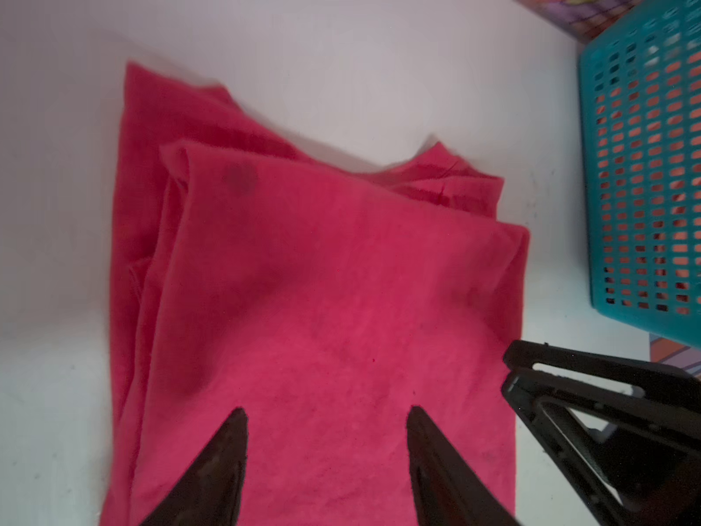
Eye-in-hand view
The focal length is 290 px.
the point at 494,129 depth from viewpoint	0.261 m.
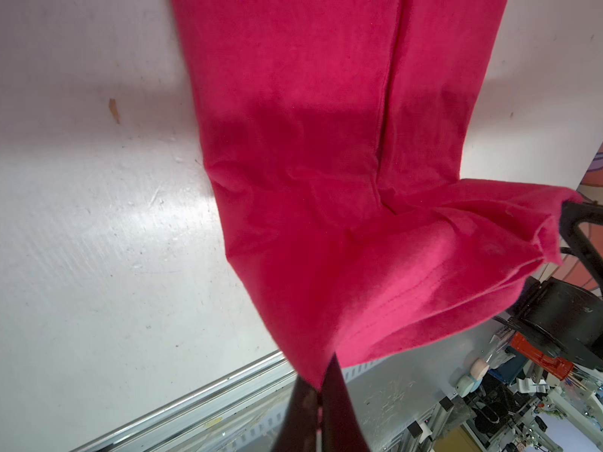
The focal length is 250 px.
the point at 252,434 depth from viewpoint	0.300 m.
